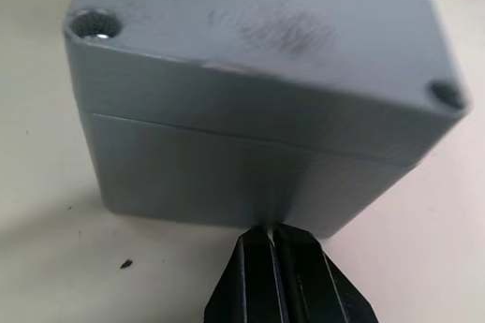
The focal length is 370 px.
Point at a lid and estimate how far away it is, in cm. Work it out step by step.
Location: (264, 32)
Edge pixels: (72, 78), (455, 78)
Size in pixels = 455 - 72 = 383 px
Physical size ≈ 6.7 cm
Depth = focal length · physical size / size in pixels = 370 · 6.7 / 383 = 6.5 cm
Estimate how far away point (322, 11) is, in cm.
6.6
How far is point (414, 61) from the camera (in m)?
0.065
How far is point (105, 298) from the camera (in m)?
0.090
